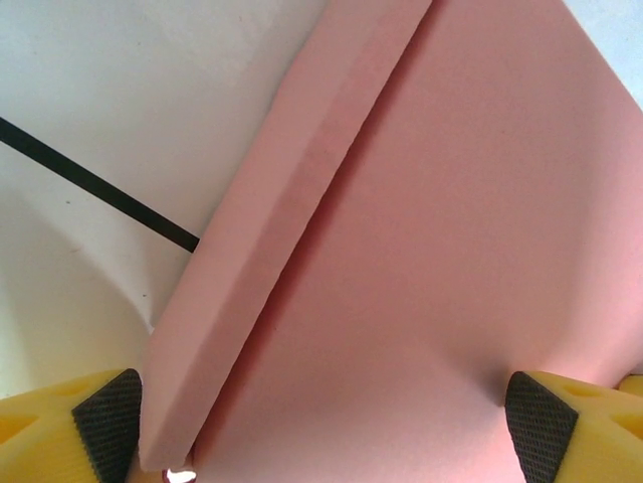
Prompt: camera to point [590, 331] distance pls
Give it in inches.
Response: 4.2 inches

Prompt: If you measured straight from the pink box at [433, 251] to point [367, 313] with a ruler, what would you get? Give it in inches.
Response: 0.7 inches

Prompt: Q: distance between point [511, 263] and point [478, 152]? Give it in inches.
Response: 1.1 inches

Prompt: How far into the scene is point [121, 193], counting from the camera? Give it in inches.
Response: 3.5 inches

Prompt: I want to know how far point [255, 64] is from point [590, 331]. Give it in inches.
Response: 4.4 inches

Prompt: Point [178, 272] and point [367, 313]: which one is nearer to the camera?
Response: Point [367, 313]

